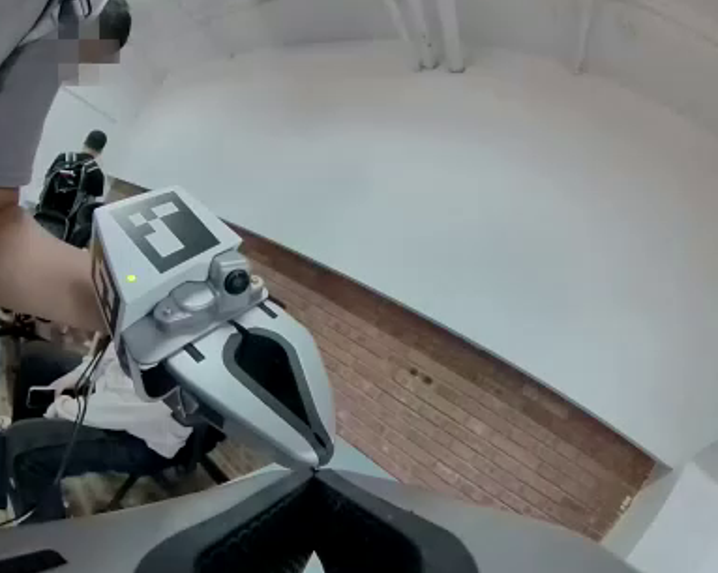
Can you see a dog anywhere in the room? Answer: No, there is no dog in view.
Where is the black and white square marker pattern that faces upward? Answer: It is on top of the white box-shaped part attached to the other gripper.
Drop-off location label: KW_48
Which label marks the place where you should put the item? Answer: The item should go to the place labelled KW_48.
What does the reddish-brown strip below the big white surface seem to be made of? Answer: Brick.
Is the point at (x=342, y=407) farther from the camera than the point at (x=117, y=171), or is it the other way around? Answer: point at (x=117, y=171)
